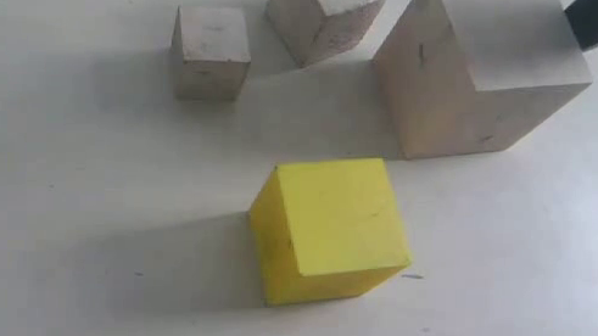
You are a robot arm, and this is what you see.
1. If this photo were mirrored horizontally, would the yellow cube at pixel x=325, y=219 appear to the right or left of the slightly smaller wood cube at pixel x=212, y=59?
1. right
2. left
2
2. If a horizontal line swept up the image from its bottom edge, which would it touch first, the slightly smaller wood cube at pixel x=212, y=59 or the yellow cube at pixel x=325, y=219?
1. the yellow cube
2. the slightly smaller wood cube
1
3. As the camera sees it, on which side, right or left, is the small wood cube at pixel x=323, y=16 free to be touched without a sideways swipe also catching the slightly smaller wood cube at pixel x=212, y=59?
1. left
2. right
2
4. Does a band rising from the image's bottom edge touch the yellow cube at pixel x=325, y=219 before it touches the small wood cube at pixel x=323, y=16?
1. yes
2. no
1
